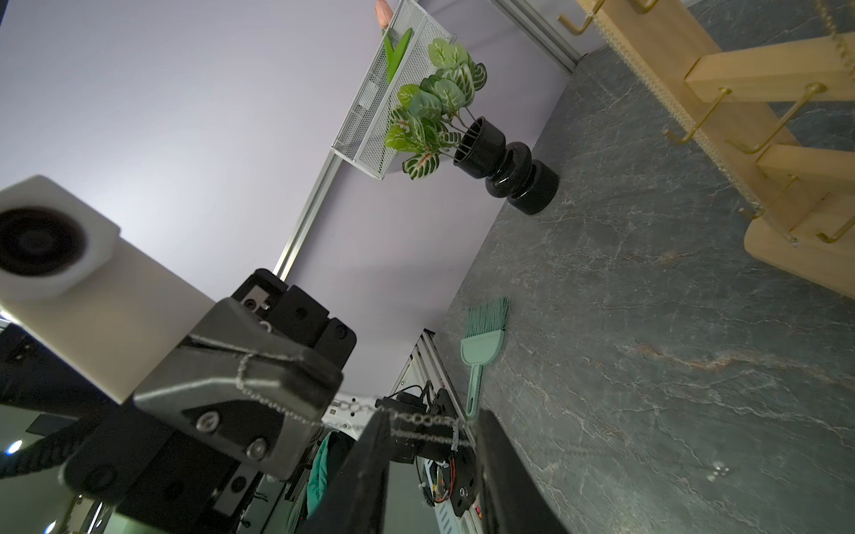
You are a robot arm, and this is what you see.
What's the vertical misalignment between the gripper heading and the gold hook at x=726, y=91, seen in the wrist cam? Answer: up by 91 mm
Is the gripper lined up with the potted plant to within 37 mm? Answer: no
left or right to line up w/ the gold hook at x=726, y=91? Answer: right
How far forward must the end effector still travel before its fingertips draw even with the gold hook at x=726, y=91? Answer: around 124 mm
